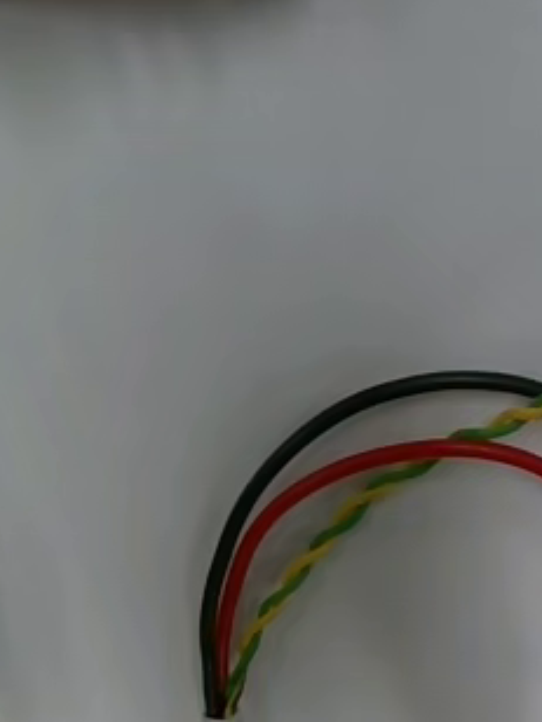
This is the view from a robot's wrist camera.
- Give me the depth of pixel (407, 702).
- 111 mm
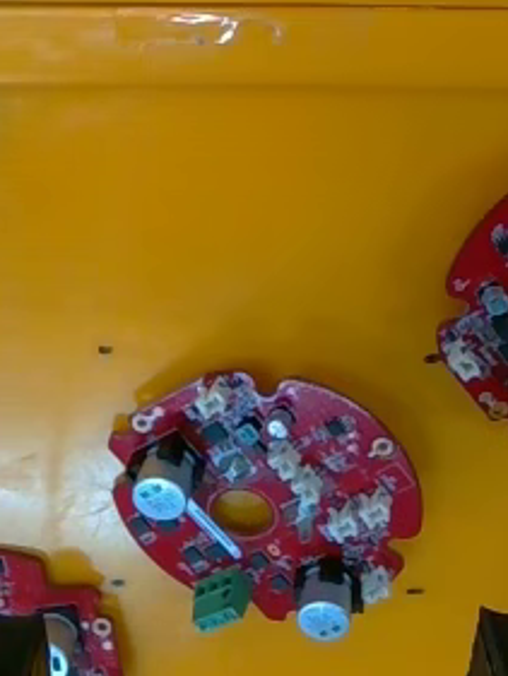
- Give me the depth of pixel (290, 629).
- 327 mm
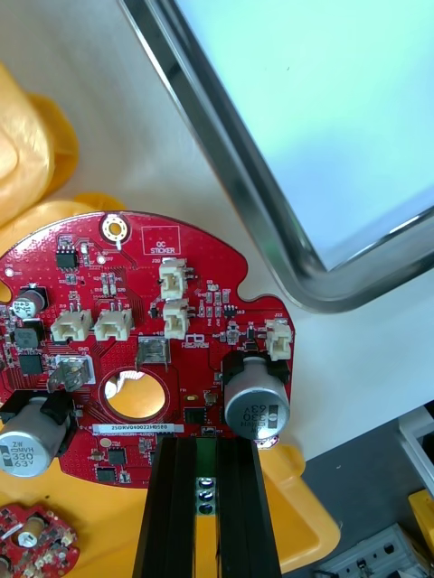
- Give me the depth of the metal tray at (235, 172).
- 184 mm
